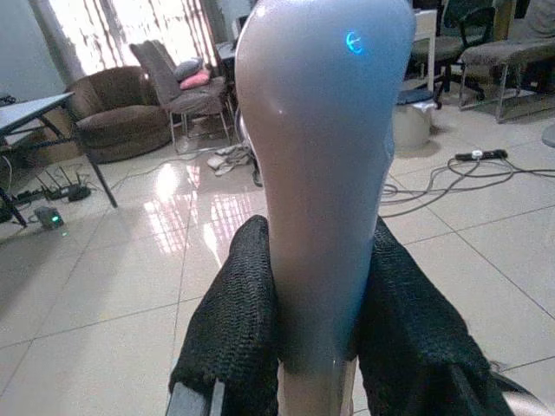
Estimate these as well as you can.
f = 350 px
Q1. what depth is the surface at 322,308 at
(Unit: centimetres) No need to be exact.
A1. Approximately 7 centimeters.

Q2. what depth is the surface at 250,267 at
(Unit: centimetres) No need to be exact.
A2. Approximately 7 centimeters.

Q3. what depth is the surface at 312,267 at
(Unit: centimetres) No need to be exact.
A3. Approximately 6 centimeters.

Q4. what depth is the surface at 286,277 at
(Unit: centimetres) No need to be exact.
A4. Approximately 7 centimeters.

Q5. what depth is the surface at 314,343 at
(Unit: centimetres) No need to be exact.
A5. Approximately 7 centimeters.

